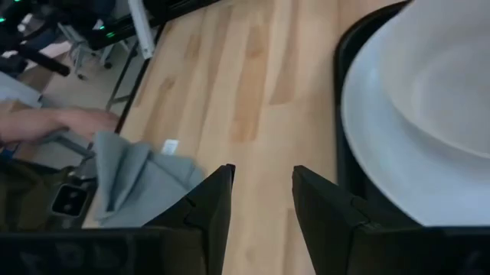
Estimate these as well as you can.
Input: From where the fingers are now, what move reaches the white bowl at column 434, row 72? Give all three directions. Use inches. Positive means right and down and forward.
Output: (+6.5, -1.2, +5.5)
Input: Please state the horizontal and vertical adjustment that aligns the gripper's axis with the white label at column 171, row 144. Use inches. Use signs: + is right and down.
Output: (-4.7, +3.3)
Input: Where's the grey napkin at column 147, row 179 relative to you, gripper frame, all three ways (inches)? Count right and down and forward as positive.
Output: (-5.6, +4.6, +7.9)
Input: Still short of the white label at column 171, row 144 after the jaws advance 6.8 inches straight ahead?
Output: yes
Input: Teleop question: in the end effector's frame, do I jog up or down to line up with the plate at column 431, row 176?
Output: down
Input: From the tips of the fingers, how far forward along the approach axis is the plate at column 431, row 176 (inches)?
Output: 3.0
